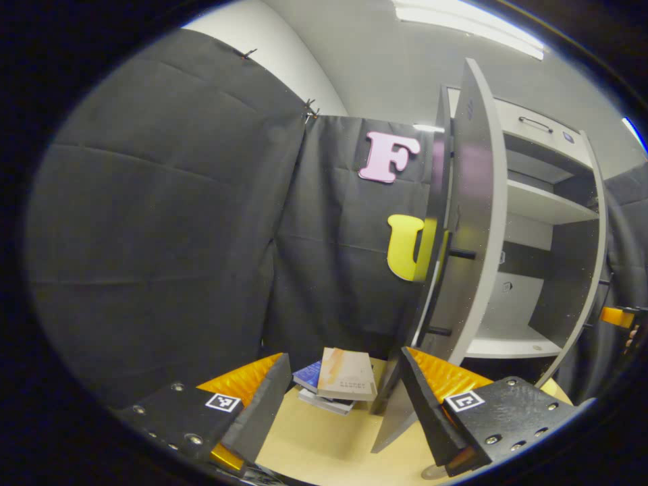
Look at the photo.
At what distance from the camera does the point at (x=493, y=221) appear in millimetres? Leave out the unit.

161

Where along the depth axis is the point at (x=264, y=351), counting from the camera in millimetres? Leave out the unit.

1009

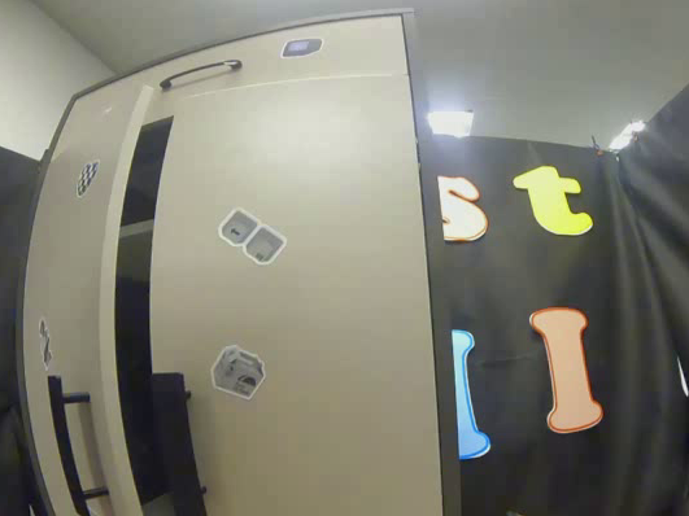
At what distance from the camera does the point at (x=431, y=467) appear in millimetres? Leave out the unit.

287

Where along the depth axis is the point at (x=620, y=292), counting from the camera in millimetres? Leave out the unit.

905

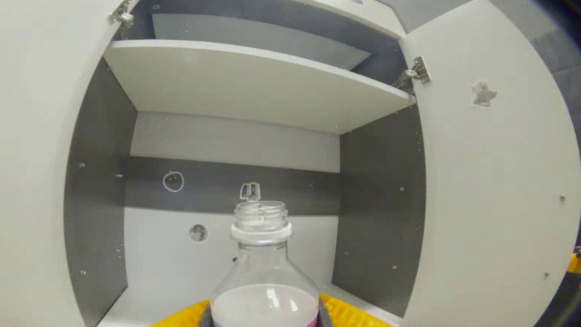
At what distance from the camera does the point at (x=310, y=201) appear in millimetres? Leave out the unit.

550

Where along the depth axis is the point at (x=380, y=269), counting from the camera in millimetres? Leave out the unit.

408

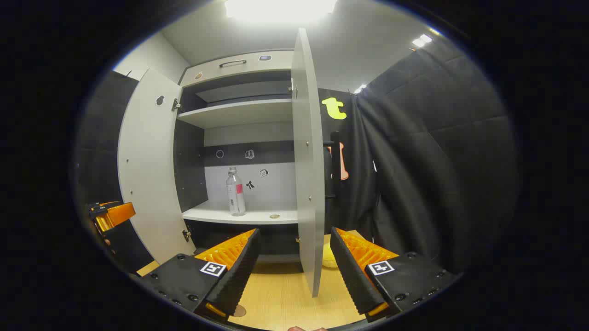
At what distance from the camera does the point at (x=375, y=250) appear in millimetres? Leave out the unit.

85

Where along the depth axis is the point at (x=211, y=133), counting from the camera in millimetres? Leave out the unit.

652

